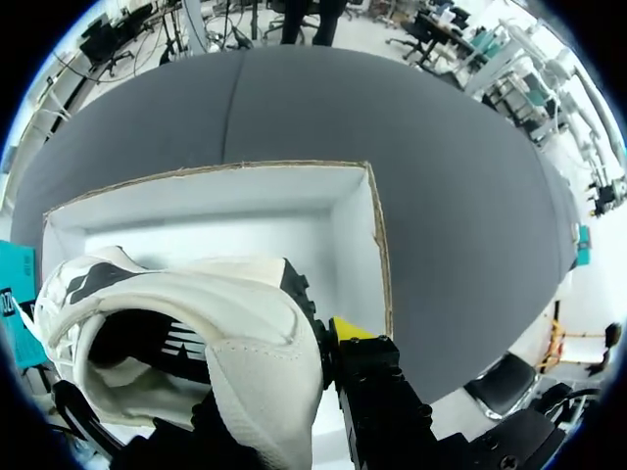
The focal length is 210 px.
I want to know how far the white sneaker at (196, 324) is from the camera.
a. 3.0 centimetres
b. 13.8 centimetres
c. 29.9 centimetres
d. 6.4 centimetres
d. 6.4 centimetres
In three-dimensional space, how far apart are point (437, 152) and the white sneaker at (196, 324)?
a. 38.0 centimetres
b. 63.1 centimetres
a. 38.0 centimetres
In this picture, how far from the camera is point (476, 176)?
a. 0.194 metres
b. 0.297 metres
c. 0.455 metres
b. 0.297 metres
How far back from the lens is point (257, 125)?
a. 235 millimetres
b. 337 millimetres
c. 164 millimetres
a. 235 millimetres
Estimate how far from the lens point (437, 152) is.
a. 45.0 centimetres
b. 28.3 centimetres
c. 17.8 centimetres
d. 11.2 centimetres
b. 28.3 centimetres
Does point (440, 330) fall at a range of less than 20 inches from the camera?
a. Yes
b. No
a. Yes
